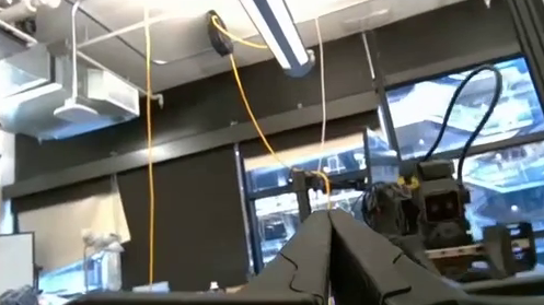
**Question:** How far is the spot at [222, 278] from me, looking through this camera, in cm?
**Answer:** Roughly 312.0 centimetres.

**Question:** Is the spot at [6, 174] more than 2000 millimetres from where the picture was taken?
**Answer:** Yep.

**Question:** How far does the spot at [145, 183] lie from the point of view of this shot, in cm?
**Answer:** Roughly 349.7 centimetres.

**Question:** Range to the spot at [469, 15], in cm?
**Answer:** Roughly 307.8 centimetres.

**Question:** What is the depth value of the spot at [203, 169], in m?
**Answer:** Roughly 3.382 metres.

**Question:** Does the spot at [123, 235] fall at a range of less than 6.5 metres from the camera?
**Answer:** Yep.

